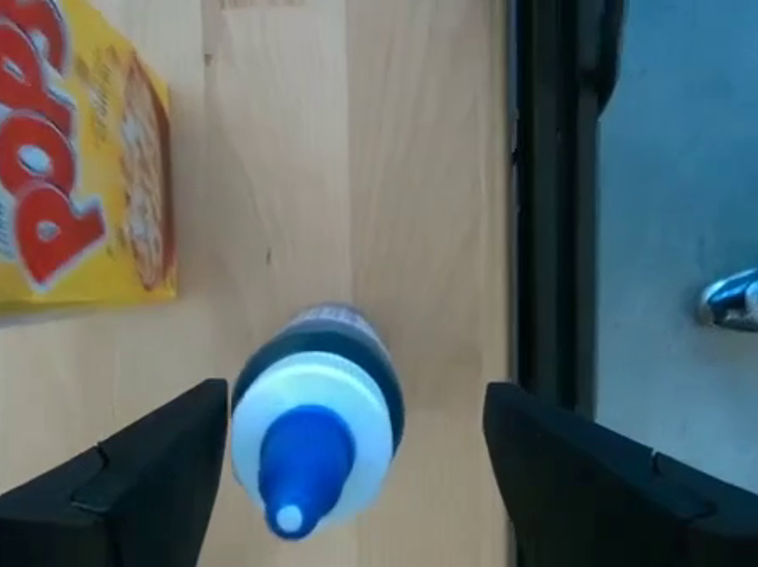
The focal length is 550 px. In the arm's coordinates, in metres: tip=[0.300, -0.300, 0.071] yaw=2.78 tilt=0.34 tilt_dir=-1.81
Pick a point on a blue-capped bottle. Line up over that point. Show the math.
Blue-capped bottle: pixel (319, 399)
Going straight down, the gripper lands at: (354, 404)
Offset right in the picture ≈ -0.007 m
Offset up in the picture ≈ 0.005 m
Picture right, in the arm's axes = (cos(yaw), sin(yaw)) = (cos(2.78), sin(2.78)) = (-0.935, 0.354)
Picture up, in the arm's axes = (-sin(yaw), cos(yaw)) = (-0.354, -0.935)
Move = offset right × picture right + offset up × picture up = -0.007 × (-0.935, 0.354) + 0.005 × (-0.354, -0.935) = (0.005, -0.007) m
Goal = tip + move = (0.300, -0.300) + (0.005, -0.007) = (0.305, -0.307) m
Length of the move = √(0.005² + (-0.007)²) = 0.009 m
Lined up already (within 0.02 m)? 0.009 < 0.02, so yes
